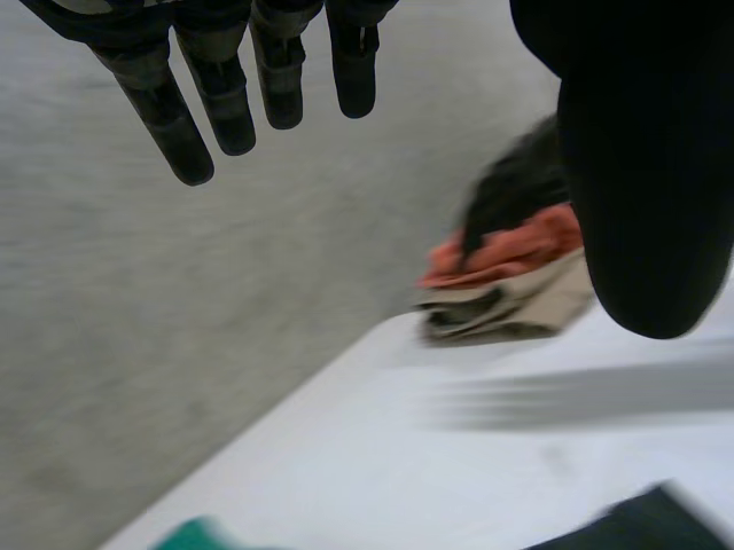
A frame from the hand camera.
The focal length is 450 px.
What's nearer the camera in this picture, the spot at pixel x=451, y=136 or the spot at pixel x=596, y=462?
spot at pixel x=596, y=462
I need to know which of the spot at pixel x=516, y=64 and the spot at pixel x=272, y=196 is farther from the camera.
spot at pixel x=516, y=64
Say the depth of the spot at pixel x=335, y=119. (in centimeters) Round it. Just the number.
100
How far off is the spot at pixel x=149, y=298 from whoever took this picture (centimeters)? Round it. Just the number.
65
Give me the range from the camera to the spot at pixel x=591, y=411. (in centimeters) Round it. Just the number.
36
Can you estimate how far the spot at pixel x=272, y=196 is from the spot at pixel x=335, y=119 (centimeters)? Round it. Just the number.
28
